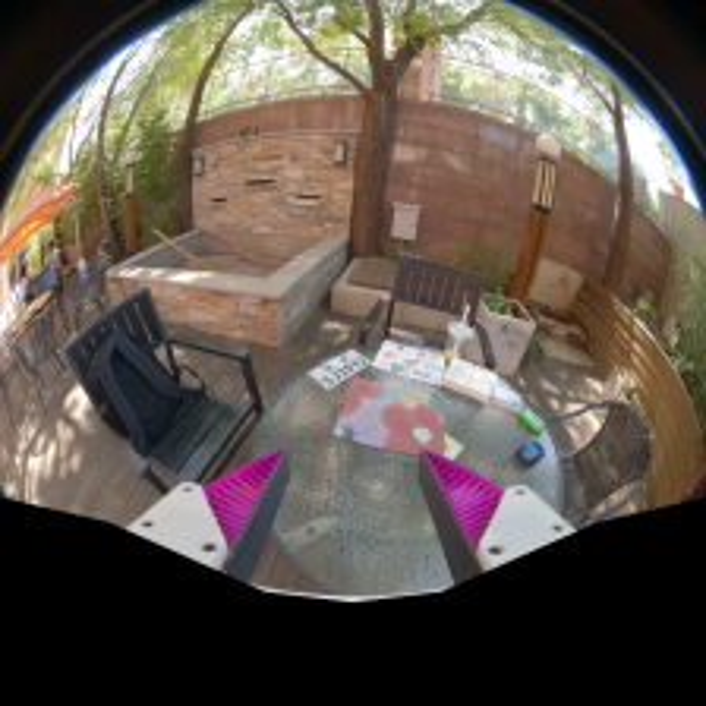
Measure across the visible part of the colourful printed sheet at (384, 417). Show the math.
Real span ≈ 25.5 cm
Opposite edges: (344, 406), (444, 435)
Span in the image = √((444 − 344)² + (435 − 406)²) = 104 px
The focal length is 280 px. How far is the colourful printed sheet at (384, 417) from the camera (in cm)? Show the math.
Depth = focal length × real span ÷ span in the image = 280 × 25.5 ÷ 104 = 68.7 cm
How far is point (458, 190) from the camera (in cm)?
277.9
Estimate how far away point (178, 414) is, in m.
0.94
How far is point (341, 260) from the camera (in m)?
3.07
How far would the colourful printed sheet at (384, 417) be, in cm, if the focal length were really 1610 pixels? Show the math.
Depth = focal length × real span ÷ span in the image = 1610 × 25.5 ÷ 104 = 394.8 cm
